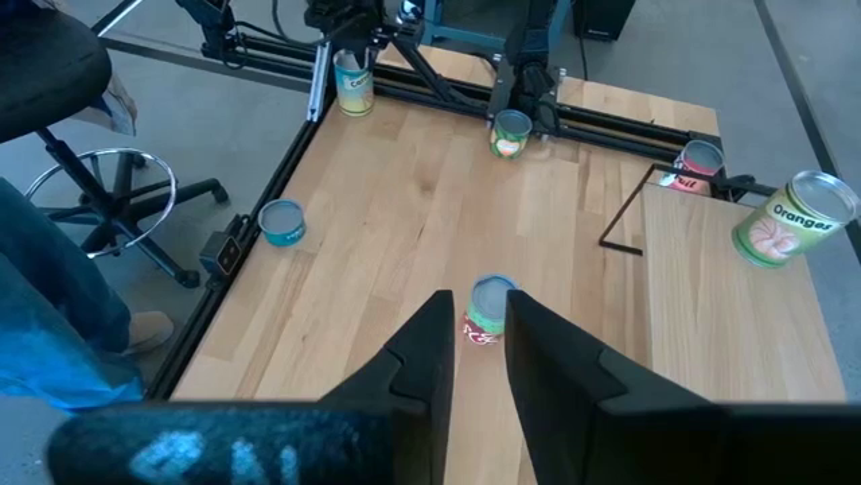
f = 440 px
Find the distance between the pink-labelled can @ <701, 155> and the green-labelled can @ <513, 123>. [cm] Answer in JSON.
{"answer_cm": 32.1}
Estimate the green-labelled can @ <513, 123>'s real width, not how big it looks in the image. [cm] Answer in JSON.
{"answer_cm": 6.0}
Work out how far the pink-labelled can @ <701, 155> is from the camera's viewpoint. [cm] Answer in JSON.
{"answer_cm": 72.8}
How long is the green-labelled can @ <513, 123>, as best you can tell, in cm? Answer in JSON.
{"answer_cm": 8.4}
